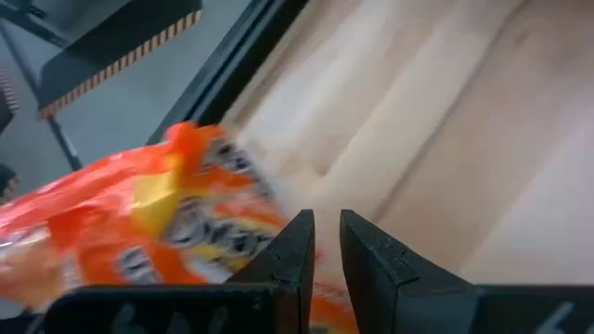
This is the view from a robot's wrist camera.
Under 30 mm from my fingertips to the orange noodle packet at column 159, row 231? Nope
